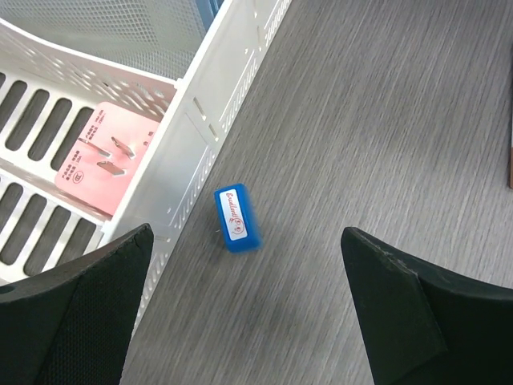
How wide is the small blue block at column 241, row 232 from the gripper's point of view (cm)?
2.0
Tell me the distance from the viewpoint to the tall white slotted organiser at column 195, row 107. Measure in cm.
18.0
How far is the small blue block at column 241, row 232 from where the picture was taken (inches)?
7.2
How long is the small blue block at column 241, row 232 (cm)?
4.2
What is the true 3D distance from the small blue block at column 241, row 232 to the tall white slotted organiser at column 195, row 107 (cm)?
7.6
